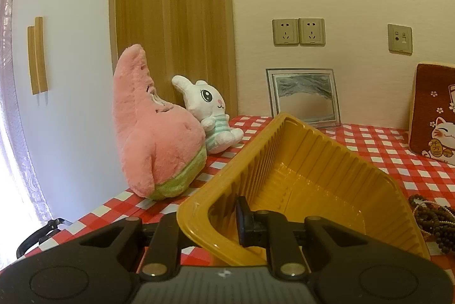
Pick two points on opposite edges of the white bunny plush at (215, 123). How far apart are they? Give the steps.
Real size ≈ 15.3 cm
Opposite edges: (195, 84), (228, 147)
Size in pixels = √((228 − 195)² + (147 − 84)²) = 71 px
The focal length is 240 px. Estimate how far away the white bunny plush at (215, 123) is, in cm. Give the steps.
Depth = focal length × real size / size in pixels = 240 × 15.3 / 71 = 51.7 cm
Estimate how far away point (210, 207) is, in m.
0.113
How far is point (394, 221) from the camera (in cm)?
20.7
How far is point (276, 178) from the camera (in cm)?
28.8
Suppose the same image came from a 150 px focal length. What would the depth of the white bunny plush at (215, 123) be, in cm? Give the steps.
Depth = focal length × real size / size in pixels = 150 × 15.3 / 71 = 32.3 cm
